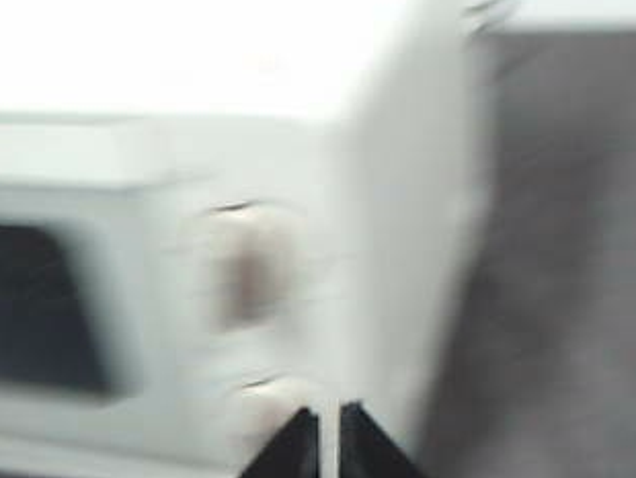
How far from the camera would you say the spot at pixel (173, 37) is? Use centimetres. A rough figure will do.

30 centimetres, roughly.

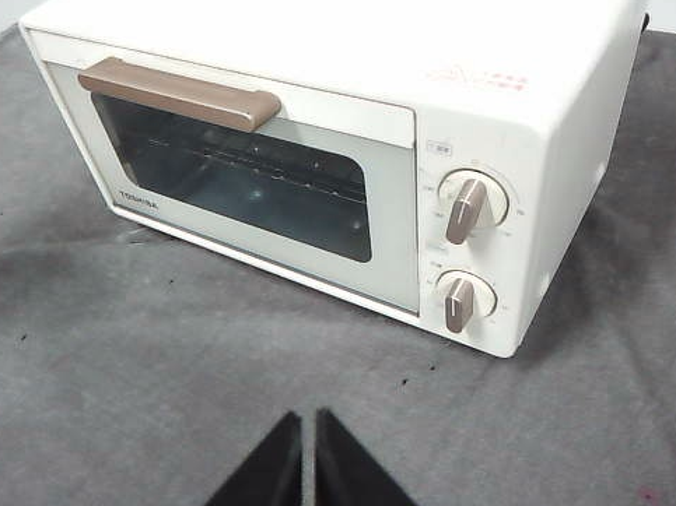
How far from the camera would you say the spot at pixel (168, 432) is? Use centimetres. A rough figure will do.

42 centimetres, roughly.

